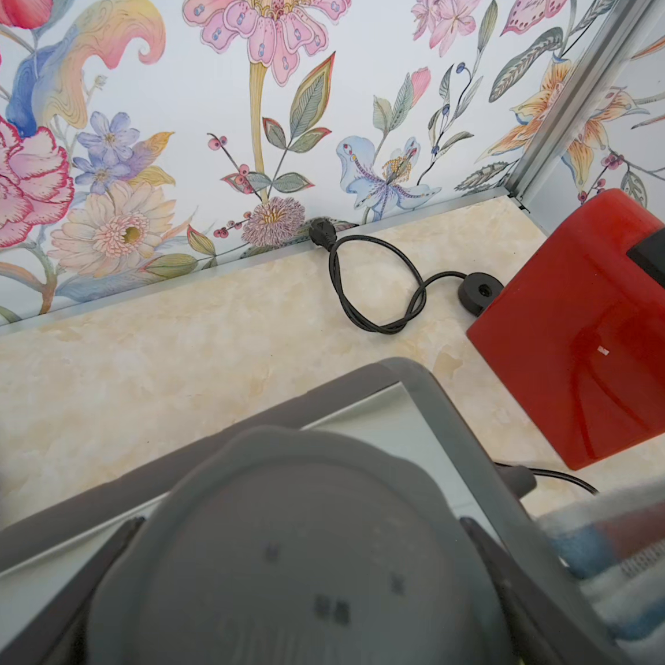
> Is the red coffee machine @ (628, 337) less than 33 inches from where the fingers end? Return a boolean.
true
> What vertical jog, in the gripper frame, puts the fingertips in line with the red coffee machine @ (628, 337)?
down by 2.9 inches
